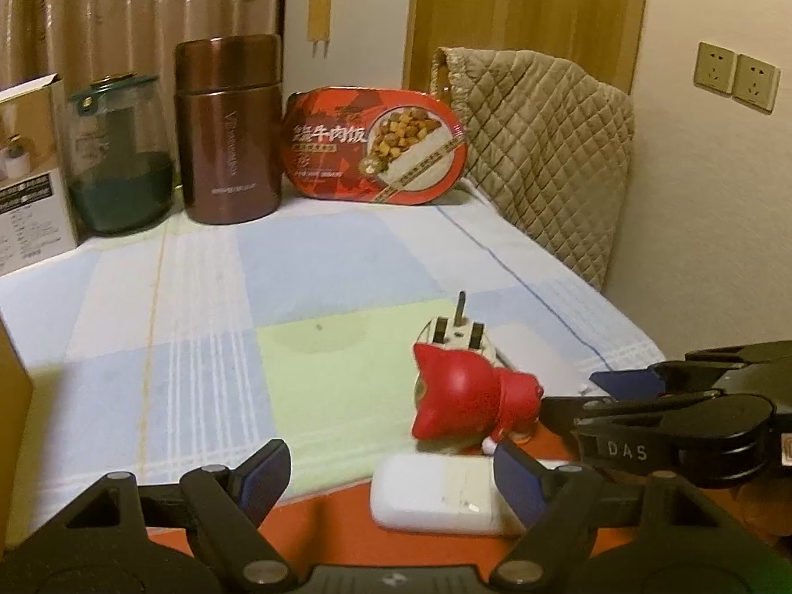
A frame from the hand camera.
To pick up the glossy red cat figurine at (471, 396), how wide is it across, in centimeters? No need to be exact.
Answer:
Approximately 4 centimeters.
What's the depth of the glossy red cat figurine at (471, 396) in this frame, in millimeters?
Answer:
Its depth is about 211 millimeters.
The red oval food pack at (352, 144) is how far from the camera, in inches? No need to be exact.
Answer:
17 inches, roughly.
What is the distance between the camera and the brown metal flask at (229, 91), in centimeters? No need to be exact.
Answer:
The depth is 34 centimeters.
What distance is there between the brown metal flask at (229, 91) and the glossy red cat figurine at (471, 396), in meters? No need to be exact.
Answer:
It comes to 0.35 meters.
